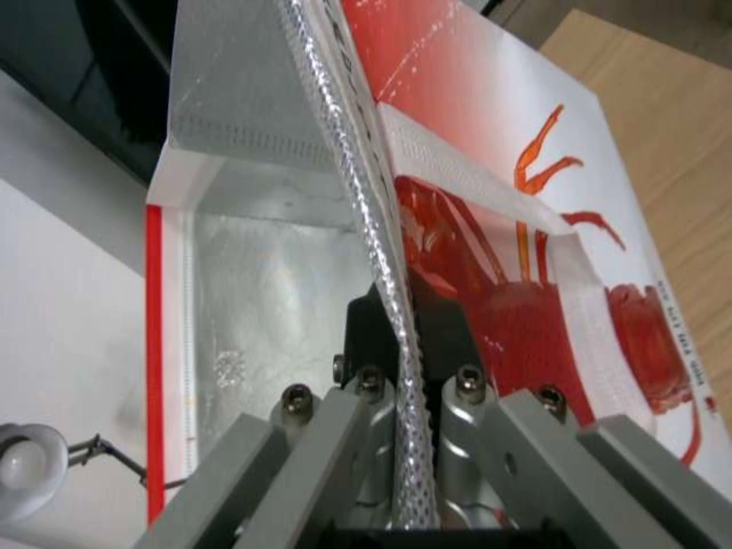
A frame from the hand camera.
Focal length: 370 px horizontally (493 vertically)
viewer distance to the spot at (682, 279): 34.0 cm
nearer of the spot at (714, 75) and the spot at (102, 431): the spot at (714, 75)
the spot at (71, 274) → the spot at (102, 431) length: 37.8 cm
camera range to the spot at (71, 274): 73.9 cm
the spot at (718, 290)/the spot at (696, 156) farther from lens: the spot at (696, 156)
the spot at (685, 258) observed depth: 34.5 cm
